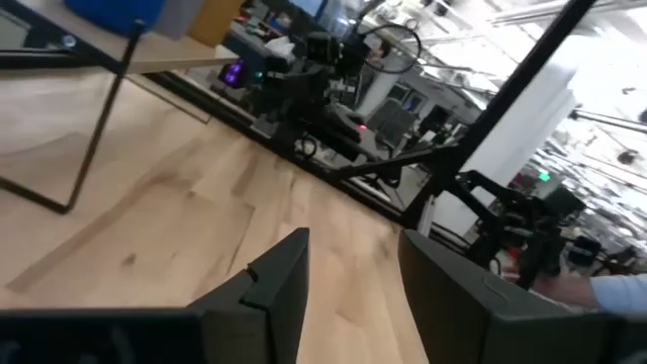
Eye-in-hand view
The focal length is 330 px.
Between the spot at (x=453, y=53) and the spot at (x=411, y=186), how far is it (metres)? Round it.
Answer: Around 3.81 m
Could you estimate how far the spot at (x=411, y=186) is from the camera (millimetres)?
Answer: Around 845 mm
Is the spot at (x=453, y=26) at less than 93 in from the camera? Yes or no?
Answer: No
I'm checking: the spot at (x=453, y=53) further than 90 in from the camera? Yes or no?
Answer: Yes
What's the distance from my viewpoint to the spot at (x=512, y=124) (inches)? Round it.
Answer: Around 141 in
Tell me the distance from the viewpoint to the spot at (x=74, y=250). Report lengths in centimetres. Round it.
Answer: Around 26 cm
